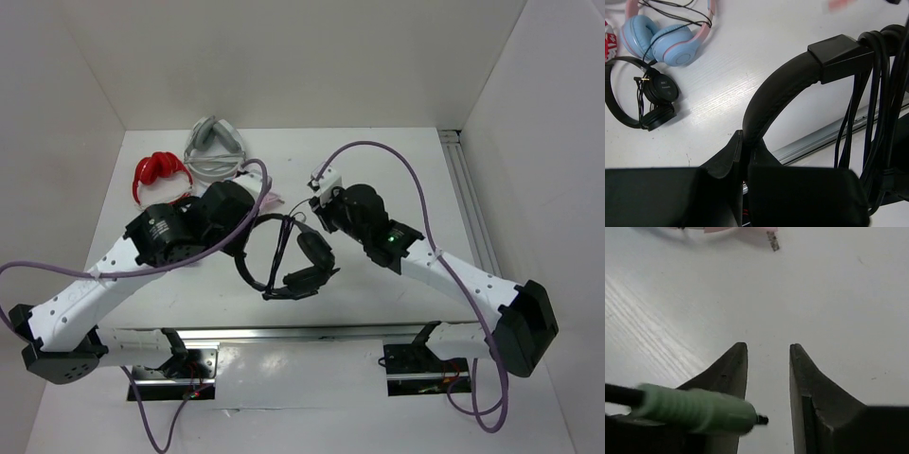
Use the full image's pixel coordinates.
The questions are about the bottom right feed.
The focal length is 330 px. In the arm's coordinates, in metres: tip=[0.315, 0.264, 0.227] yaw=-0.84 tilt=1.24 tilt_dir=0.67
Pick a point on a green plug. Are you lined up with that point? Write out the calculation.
Green plug: at (697, 410)
Spot straight below the gripper: (741, 398)
Gap right in the image ≈ -0.024 m
Gap up in the image ≈ -0.031 m
Image right, in the arm's axes = (cos(yaw), sin(yaw)) = (cos(-0.84), sin(-0.84)) = (0.667, -0.745)
Image up, in the arm's axes = (-sin(yaw), cos(yaw)) = (0.745, 0.667)
Move = gap right × image right + gap up × image up = -0.024 × (0.667, -0.745) + (-0.031) × (0.745, 0.667) = (-0.039, -0.003) m
Goal = tip + move = (0.315, 0.264) + (-0.039, -0.003) = (0.276, 0.261) m
Length of the move = √((-0.039)² + (-0.003)²) = 0.039 m
Lined up (within 0.02 m)? 0.039 ≥ 0.02, so no
